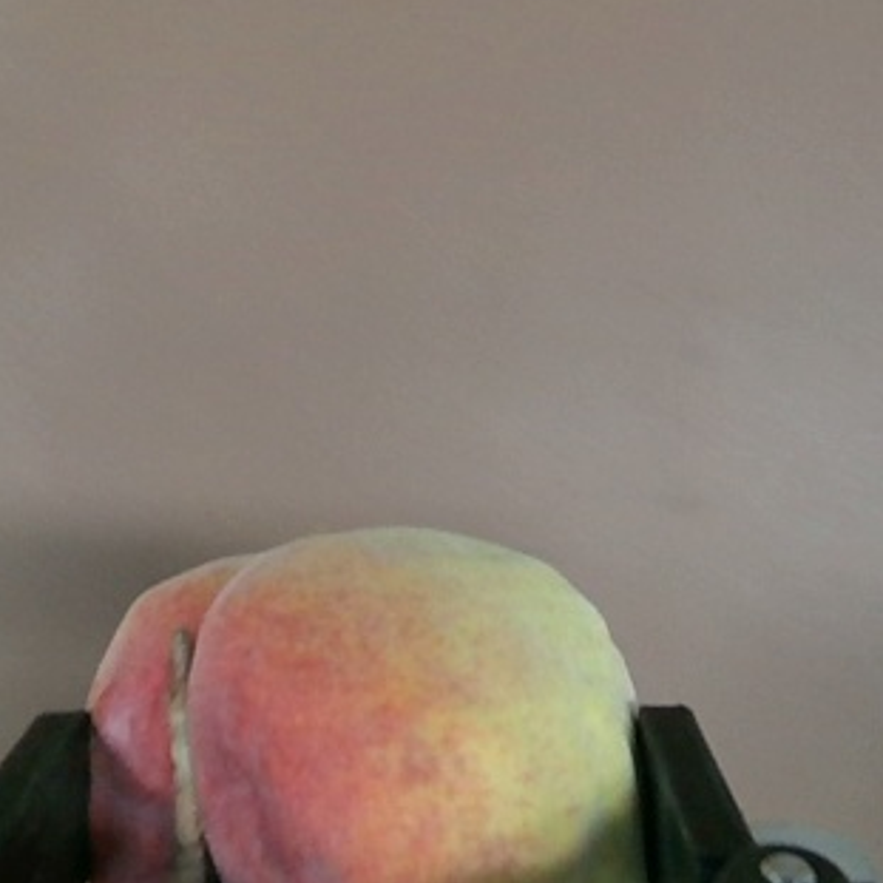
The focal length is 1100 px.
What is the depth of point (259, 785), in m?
0.122
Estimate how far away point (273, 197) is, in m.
0.368
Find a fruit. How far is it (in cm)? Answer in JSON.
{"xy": [410, 708], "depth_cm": 12.3}
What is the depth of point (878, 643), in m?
0.340
